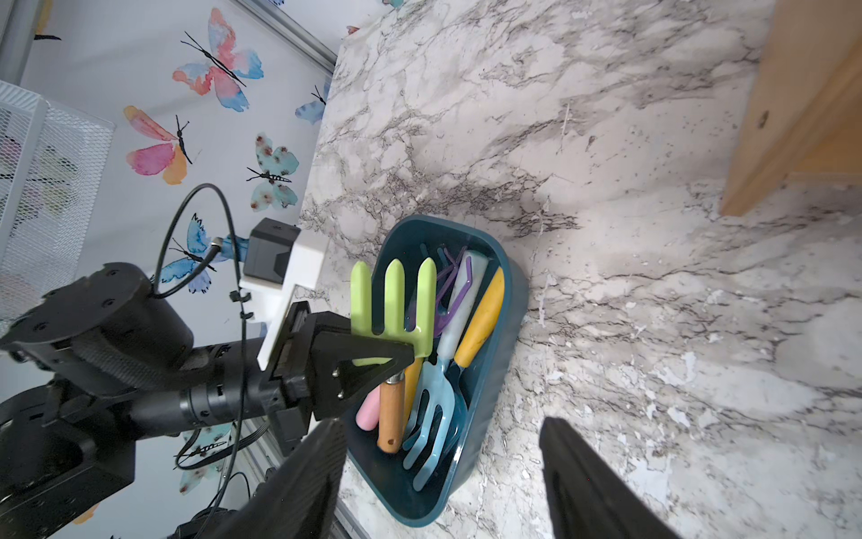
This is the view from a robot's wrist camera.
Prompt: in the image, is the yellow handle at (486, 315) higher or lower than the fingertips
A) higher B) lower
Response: A) higher

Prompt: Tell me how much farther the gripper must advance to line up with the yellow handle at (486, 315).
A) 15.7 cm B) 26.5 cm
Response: A) 15.7 cm

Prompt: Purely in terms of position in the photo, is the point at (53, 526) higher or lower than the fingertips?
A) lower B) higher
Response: A) lower

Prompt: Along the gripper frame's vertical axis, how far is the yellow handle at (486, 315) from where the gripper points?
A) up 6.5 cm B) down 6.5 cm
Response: B) down 6.5 cm

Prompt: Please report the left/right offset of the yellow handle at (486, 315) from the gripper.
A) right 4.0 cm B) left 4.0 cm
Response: A) right 4.0 cm

